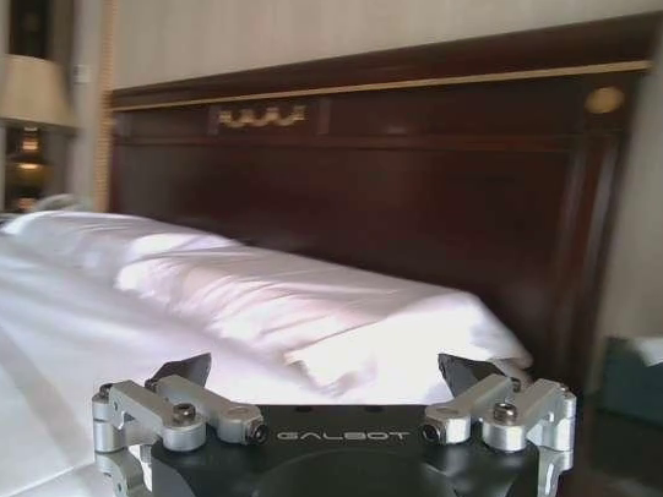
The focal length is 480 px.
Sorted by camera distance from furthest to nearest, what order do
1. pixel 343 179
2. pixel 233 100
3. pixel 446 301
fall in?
pixel 233 100 → pixel 343 179 → pixel 446 301

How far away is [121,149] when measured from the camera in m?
1.991

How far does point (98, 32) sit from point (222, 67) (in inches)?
40.68

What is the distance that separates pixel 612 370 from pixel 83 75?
8.301 feet

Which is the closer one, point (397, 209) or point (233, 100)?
point (397, 209)

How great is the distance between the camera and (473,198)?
102.6 centimetres

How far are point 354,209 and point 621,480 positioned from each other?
0.834 metres

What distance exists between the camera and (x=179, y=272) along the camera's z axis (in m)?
0.944

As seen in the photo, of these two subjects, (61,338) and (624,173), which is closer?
(61,338)

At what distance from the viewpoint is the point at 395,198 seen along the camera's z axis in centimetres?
114.9

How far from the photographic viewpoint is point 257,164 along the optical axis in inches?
57.12

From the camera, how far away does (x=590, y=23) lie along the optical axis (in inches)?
35.43

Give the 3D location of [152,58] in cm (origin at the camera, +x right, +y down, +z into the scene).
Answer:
(-72.5, -77.2, 190.6)

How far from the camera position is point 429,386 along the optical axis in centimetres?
68.6

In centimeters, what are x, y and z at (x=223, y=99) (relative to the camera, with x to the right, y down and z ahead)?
(-34.6, -47.6, 152.4)

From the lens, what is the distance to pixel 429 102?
1.089 m

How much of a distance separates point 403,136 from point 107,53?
67.02 inches

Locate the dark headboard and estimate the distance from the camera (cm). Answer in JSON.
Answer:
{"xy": [407, 189], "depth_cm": 112.9}
